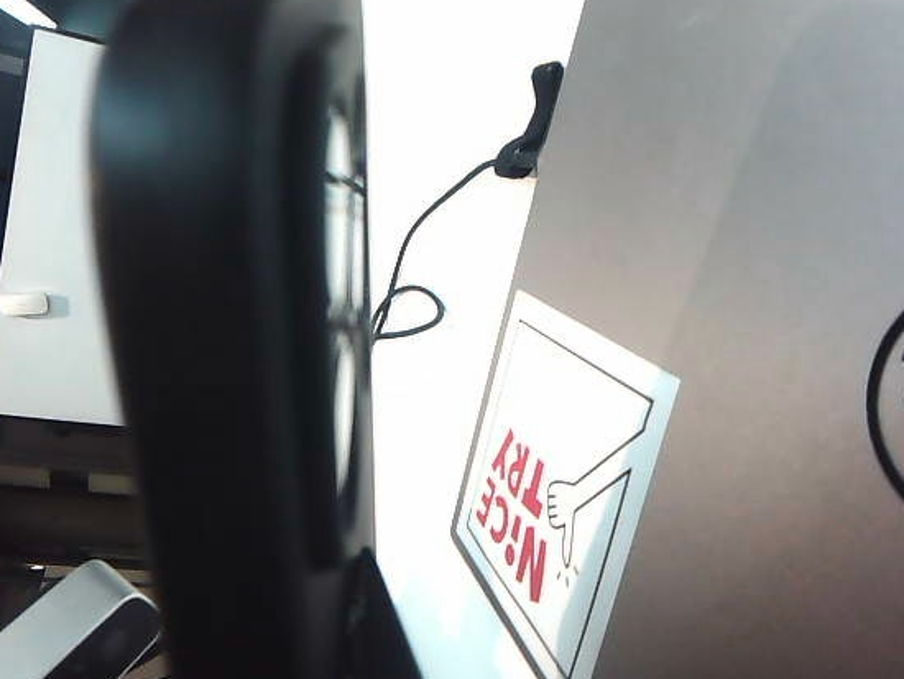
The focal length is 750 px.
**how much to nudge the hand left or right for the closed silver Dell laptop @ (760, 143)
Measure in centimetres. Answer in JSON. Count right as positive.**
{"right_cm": 8.6}

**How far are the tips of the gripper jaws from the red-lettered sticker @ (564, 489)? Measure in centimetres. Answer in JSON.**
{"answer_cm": 12.7}

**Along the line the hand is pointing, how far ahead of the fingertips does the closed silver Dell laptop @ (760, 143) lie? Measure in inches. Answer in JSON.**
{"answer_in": 3.6}

